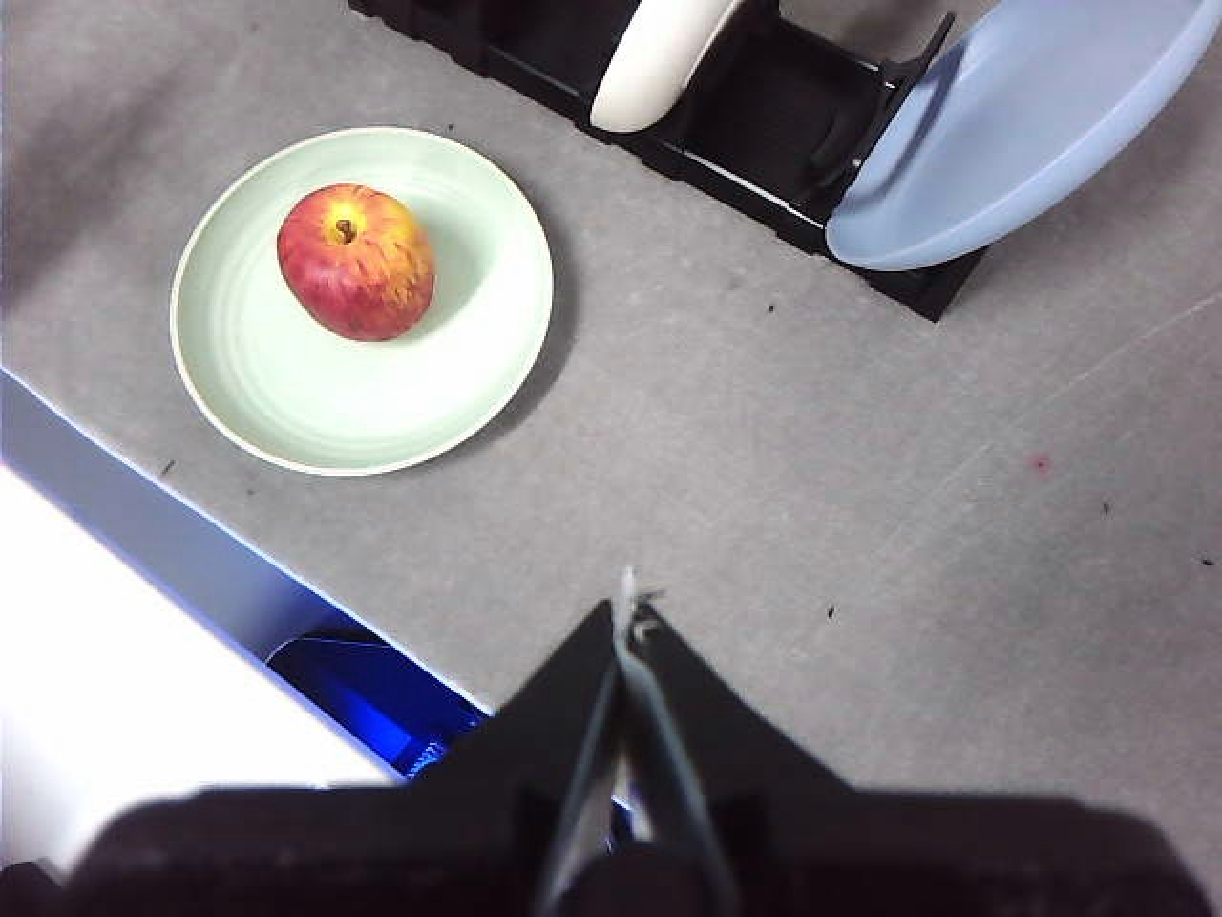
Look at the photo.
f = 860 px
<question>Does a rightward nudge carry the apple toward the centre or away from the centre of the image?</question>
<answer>toward the centre</answer>
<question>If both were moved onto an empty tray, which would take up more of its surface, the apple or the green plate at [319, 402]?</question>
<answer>the green plate</answer>
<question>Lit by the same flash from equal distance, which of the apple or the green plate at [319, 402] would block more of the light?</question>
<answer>the green plate</answer>
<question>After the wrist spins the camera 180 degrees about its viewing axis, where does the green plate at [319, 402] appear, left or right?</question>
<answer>right</answer>
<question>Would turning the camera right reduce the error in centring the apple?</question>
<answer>no</answer>
